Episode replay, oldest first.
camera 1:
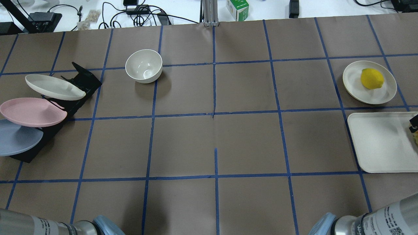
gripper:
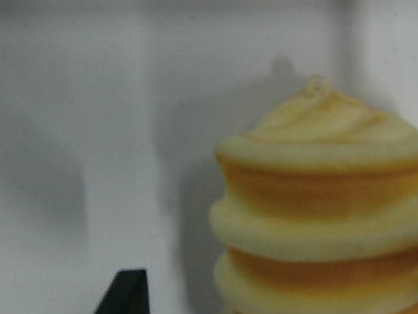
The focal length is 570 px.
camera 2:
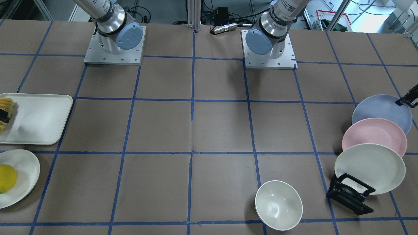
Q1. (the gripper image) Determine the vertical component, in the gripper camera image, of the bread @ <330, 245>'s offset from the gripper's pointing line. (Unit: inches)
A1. Up by 0.9 in

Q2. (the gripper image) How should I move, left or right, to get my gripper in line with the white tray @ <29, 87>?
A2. Left

